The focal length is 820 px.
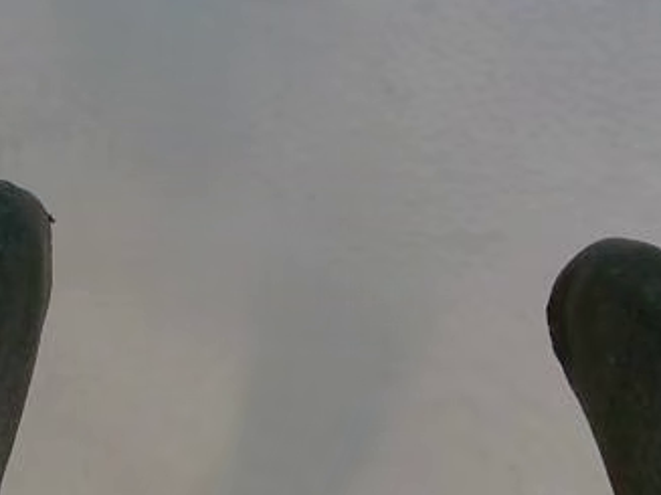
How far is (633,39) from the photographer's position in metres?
0.282

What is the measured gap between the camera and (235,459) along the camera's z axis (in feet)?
1.628

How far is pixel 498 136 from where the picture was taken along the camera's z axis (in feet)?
1.038

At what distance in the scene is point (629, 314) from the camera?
0.291 feet

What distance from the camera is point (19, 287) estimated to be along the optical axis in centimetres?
8.5

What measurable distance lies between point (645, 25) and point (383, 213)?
125 mm

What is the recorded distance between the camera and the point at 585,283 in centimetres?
9.9

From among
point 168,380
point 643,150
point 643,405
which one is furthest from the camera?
point 168,380

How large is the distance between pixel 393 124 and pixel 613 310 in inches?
9.55

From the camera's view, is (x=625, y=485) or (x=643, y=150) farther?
(x=643, y=150)

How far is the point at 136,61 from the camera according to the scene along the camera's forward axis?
353 millimetres

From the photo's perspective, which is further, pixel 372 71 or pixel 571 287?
pixel 372 71

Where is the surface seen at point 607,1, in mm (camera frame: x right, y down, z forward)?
(91, -82, 278)

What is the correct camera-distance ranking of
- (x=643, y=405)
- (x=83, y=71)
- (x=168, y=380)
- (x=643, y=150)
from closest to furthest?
(x=643, y=405), (x=643, y=150), (x=83, y=71), (x=168, y=380)

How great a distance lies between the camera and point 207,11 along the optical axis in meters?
0.327

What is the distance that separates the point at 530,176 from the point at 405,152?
49mm

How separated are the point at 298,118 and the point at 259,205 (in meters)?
0.052

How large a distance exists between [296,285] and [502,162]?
122 mm

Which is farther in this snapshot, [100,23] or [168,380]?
[168,380]

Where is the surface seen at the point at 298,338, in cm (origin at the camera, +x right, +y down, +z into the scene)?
(-1.7, 4.6, 41.6)

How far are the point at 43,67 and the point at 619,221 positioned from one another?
0.262 m

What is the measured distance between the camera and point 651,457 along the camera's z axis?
84 millimetres

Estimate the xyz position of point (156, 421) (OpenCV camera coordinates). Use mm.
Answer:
(-110, 108, 503)
